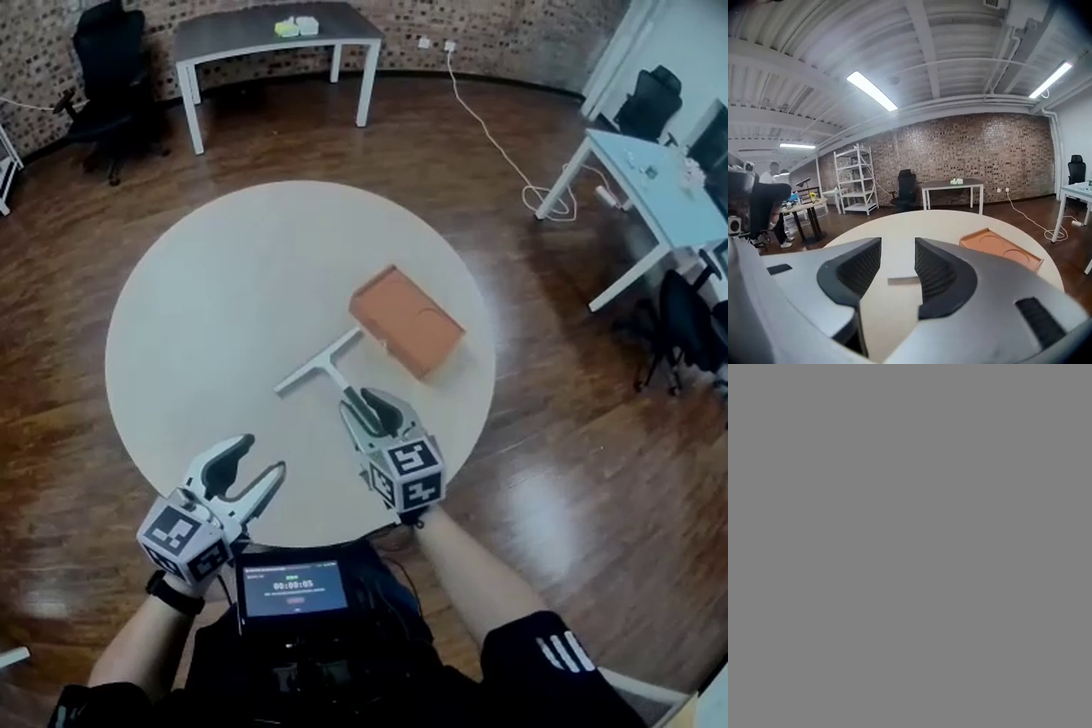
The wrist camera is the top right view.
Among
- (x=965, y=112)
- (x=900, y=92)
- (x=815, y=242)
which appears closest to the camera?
(x=815, y=242)

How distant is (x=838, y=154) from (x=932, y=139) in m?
2.617

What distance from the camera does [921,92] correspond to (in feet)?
6.631

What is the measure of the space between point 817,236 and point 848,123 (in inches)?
128.48

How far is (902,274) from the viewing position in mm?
285

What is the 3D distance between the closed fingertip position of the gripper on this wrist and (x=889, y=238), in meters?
0.462

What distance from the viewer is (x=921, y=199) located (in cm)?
292.7

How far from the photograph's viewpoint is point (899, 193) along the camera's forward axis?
2692 mm

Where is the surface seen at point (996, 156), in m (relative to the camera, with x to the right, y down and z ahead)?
(2.192, -0.627, 2.324)

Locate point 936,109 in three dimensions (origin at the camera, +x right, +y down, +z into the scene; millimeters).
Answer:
(662, -1774, 2320)

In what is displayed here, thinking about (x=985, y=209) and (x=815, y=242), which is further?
(x=985, y=209)

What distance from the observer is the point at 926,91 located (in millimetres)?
2005

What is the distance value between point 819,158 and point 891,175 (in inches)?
135.19

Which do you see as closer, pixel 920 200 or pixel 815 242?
pixel 815 242

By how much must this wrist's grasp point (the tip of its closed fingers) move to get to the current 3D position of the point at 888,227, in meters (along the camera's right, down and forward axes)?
(-0.112, 0.228, 0.509)

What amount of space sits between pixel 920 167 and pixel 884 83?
2.079 metres

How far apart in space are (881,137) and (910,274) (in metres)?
3.238

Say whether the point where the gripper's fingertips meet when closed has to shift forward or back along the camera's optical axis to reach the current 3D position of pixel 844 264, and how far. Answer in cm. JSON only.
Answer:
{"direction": "back", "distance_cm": 5.5}

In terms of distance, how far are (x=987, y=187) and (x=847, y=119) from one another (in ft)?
14.261

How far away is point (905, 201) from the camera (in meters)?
2.504

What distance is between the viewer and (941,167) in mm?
2693

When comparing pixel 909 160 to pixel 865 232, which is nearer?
pixel 865 232

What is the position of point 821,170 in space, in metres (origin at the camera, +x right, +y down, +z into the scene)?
(-3.678, -0.495, 3.624)

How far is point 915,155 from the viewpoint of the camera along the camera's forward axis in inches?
110.43

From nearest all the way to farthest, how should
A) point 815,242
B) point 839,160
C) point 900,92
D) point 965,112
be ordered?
1. point 815,242
2. point 900,92
3. point 965,112
4. point 839,160

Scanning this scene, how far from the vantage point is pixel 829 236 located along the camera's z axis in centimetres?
169.0

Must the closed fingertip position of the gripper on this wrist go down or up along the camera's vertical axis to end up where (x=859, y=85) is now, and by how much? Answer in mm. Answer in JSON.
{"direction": "up", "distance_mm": 1431}
